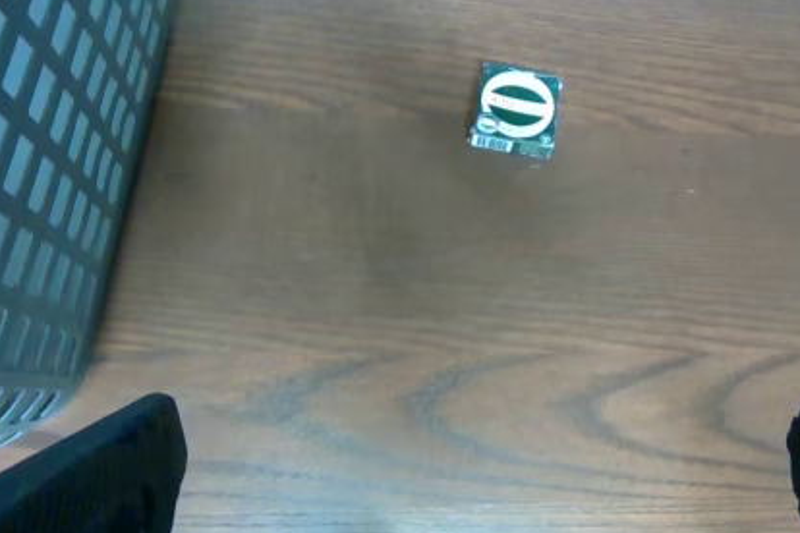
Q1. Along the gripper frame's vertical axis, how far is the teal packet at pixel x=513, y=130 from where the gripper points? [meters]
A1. You'd move 0.084 meters down.

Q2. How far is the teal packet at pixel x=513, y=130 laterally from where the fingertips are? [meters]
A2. Should be 0.024 meters right.

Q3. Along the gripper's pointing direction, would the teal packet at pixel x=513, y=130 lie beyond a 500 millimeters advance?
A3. no

